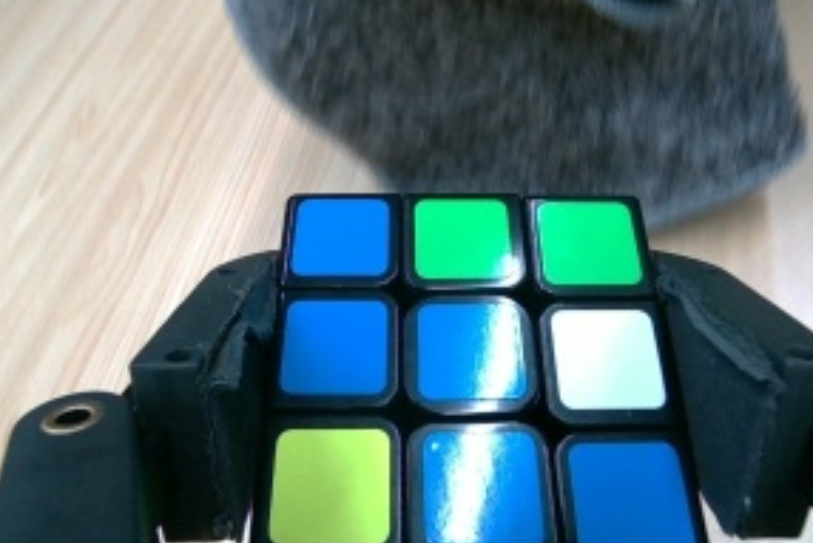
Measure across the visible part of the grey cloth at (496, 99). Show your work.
Physical size ~ 18.0 cm
Edges: (288, 99), (794, 99)
Size in pixels = 794 - 288 = 506 px
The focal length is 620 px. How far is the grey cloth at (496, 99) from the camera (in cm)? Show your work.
Distance = focal length * physical size / size in pixels = 620 * 18.0 / 506 = 22.1 cm
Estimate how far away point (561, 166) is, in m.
0.223
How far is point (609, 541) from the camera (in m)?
0.069
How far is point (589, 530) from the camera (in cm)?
6.9
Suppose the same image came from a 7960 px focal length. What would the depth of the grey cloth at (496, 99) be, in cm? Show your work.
Distance = focal length * physical size / size in pixels = 7960 * 18.0 / 506 = 283.2 cm
